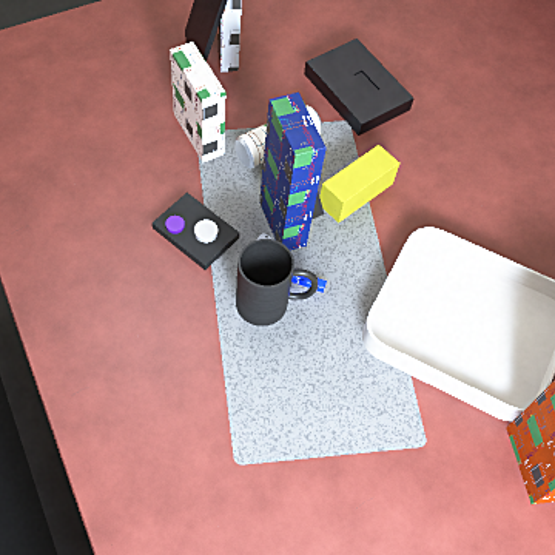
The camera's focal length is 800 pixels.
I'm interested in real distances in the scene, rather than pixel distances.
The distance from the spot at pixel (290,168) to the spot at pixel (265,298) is 17.2 cm.
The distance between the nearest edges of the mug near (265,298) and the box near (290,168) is 5.1 cm.
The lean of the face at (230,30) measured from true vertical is 0°.
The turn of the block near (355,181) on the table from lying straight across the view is 41°.
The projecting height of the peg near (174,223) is 0.7 cm.
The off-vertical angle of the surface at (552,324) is 89°.
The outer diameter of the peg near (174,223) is 2.8 cm.
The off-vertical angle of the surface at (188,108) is 0°.
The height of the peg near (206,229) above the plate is 0.8 cm.
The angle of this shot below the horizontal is 60°.
